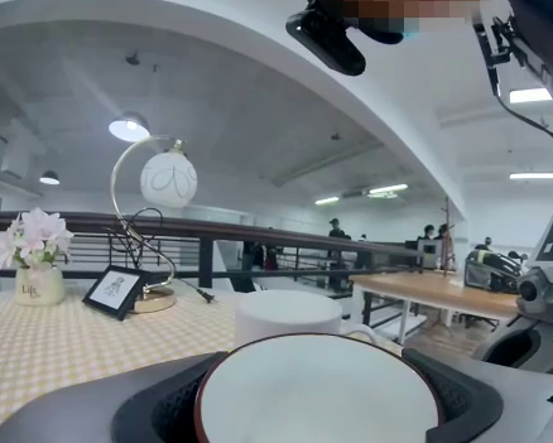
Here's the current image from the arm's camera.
* **the point at <336, 210> vs the globe lamp @ <166, 178> depth delta (m):** 5.4
* **the point at <268, 115> / the point at <138, 299> distance (m):** 3.3
* **range the point at <335, 130> to the globe lamp @ <166, 178> (m):** 3.4
